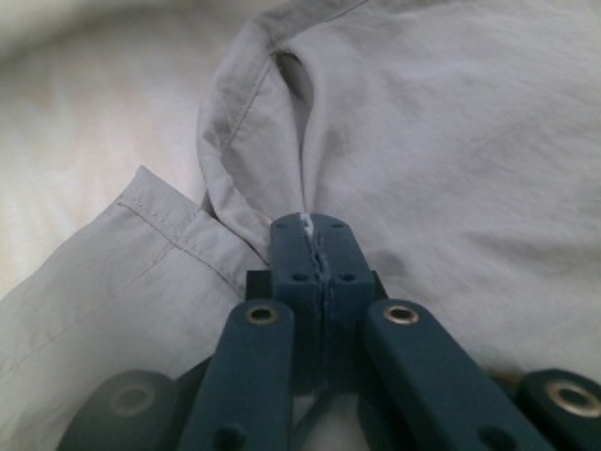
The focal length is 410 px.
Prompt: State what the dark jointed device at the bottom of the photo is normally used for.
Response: Gripping and holding objects

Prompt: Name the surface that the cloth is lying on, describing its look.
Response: A pale, wood-like surface

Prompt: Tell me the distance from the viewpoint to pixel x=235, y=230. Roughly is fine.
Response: Maybe 11 centimeters.

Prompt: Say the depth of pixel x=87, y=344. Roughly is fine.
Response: Approximately 10 centimeters.

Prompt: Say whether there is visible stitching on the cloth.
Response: Yes, there is visible stitching along the cloth's edges.

